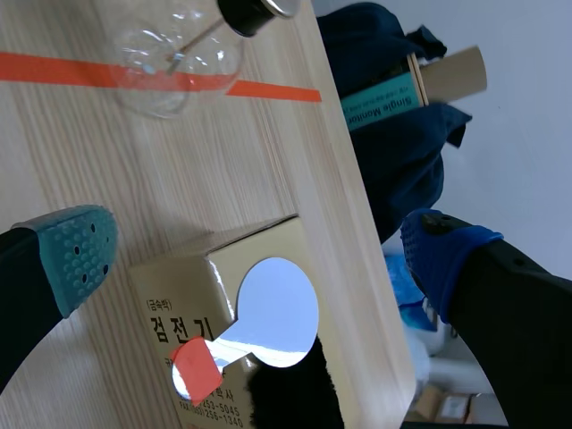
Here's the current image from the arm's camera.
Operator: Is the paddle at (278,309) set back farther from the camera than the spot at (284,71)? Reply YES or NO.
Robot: NO.
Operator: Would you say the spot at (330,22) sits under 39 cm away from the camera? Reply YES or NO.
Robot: NO.
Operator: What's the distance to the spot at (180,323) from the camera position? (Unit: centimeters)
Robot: 23.7
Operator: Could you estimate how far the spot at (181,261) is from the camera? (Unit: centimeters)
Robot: 21.8
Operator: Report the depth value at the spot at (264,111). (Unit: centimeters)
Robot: 43.2
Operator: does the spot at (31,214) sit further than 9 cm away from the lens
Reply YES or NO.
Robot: YES.
